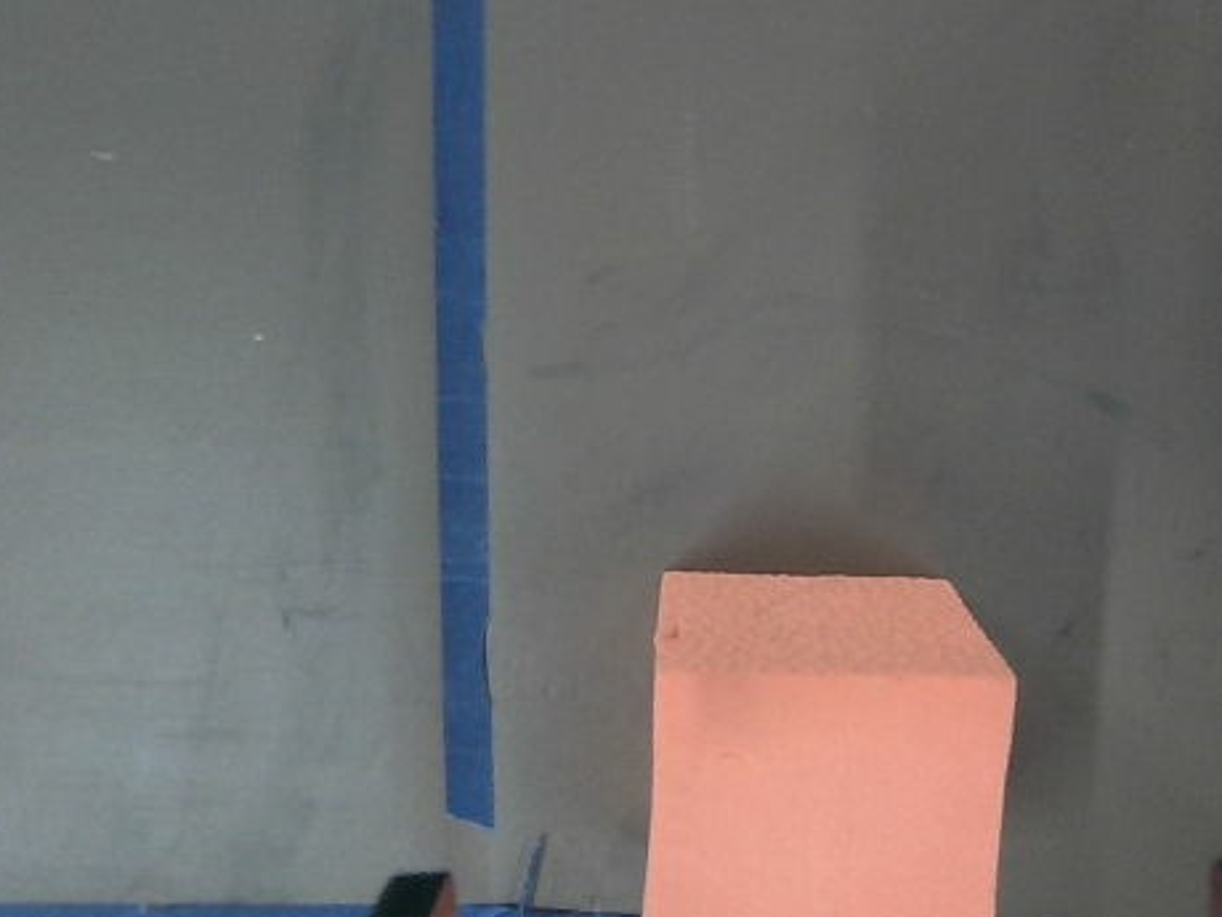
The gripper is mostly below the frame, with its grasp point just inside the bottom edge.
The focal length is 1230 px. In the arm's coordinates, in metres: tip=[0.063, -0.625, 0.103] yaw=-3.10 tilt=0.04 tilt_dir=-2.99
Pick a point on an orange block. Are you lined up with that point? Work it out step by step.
Orange block: pixel (830, 750)
Where the gripper would land: (803, 793)
Offset right in the picture ≈ 0.004 m
Offset up in the picture ≈ 0.007 m
Picture right, in the arm's axes = (cos(yaw), sin(yaw)) = (cos(-3.10), sin(-3.10)) = (-0.999, -0.042)
Picture up, in the arm's axes = (-sin(yaw), cos(yaw)) = (0.042, -0.999)
Move = offset right * picture right + offset up * picture up = 0.004 * (-0.999, -0.042) + 0.007 * (0.042, -0.999) = (-0.004, -0.007) m
Goal = tip + move = (0.063, -0.625) + (-0.004, -0.007) = (0.059, -0.632) m
Distance to move = sqrt((-0.004)^2 + (-0.007)^2) = 0.008 m
Lined up (within 0.02 m)? 0.008 < 0.02, so yes
